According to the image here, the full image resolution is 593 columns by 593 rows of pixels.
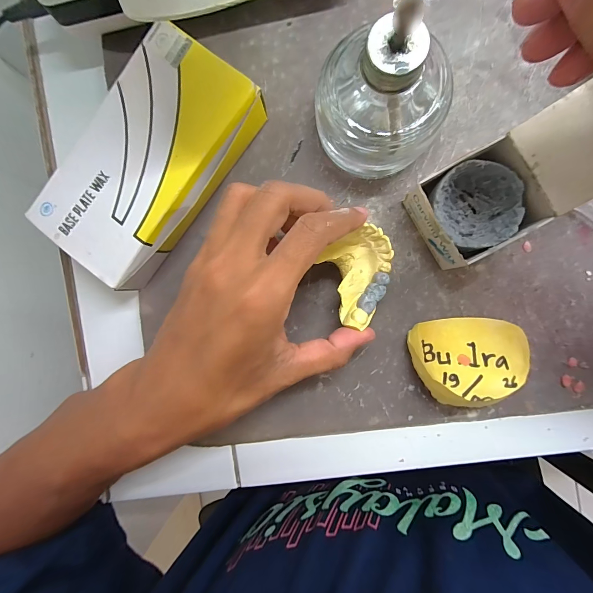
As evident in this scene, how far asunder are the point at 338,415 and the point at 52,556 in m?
0.216

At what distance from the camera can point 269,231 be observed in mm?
148

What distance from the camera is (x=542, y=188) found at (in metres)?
0.164

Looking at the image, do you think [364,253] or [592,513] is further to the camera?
[592,513]

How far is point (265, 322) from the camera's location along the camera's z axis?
135mm

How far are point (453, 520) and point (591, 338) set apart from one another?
154mm

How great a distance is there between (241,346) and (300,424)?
0.106 m

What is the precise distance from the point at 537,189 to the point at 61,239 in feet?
0.919

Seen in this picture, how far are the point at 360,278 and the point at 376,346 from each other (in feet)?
0.172

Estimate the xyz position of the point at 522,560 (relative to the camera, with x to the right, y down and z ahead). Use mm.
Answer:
(145, 170, 197)

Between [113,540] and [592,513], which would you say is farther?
[592,513]

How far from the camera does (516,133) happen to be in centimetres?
16.3

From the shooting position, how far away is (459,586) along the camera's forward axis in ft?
0.543

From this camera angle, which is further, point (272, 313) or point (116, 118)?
point (116, 118)

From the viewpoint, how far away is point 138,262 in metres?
0.190

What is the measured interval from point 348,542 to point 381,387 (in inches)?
3.90

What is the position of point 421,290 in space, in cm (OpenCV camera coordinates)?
(8.4, -0.4, 20.6)

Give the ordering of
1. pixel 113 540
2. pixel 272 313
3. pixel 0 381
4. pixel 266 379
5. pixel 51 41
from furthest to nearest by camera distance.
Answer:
pixel 0 381 > pixel 113 540 > pixel 51 41 > pixel 266 379 > pixel 272 313

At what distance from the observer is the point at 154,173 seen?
0.188 meters

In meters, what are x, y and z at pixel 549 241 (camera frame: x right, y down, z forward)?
(0.163, -0.035, 0.198)

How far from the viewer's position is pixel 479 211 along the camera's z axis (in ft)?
0.623

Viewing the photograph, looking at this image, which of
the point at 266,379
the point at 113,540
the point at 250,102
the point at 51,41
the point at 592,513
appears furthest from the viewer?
the point at 592,513

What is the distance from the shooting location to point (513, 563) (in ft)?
0.637
